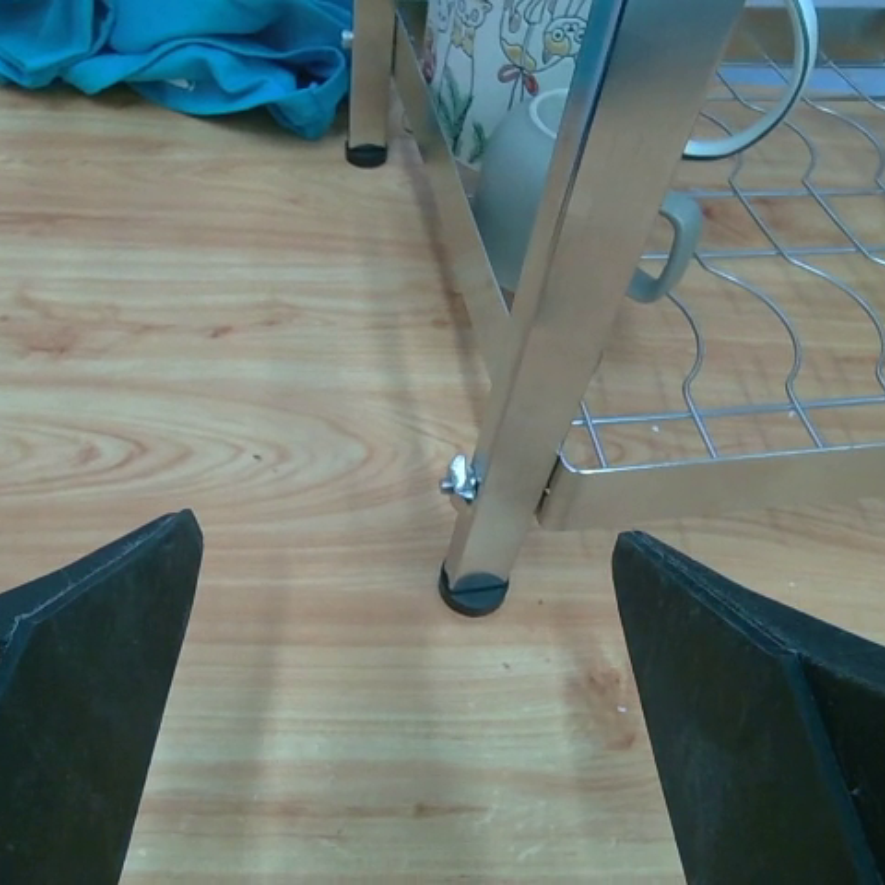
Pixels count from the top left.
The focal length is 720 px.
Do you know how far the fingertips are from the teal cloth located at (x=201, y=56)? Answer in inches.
Around 13.2 inches.
